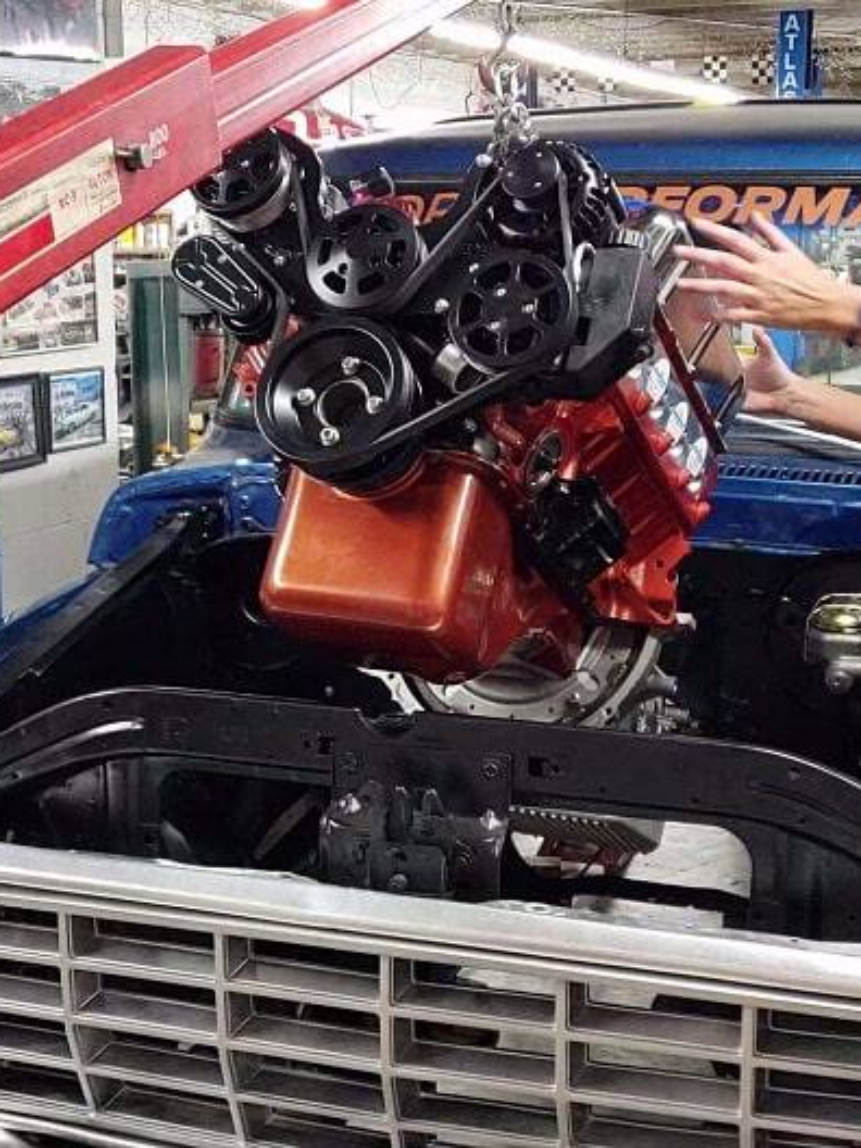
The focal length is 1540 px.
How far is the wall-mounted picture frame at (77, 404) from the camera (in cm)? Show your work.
Endpoints: (76, 370), (76, 449)
Physical span ≈ 24.3 cm
Span in pixels = 449 - 370 = 79 px
Distance from the camera = focal length · physical span / span in pixels = 1540 · 24.3 / 79 = 473.7 cm
